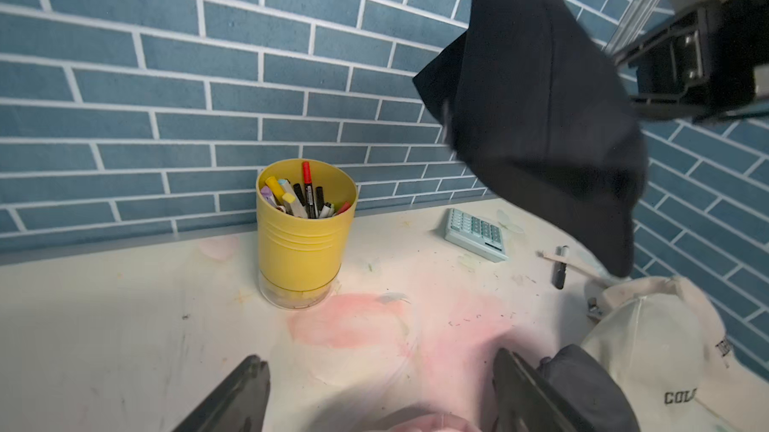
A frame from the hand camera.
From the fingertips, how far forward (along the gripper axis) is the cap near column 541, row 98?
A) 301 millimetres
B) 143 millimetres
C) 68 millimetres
C
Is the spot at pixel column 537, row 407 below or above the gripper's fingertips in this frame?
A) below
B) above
A
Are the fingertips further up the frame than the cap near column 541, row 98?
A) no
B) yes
A
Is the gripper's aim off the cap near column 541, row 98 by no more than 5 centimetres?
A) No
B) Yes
A
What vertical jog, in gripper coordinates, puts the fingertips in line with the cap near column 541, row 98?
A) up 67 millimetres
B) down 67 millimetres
A
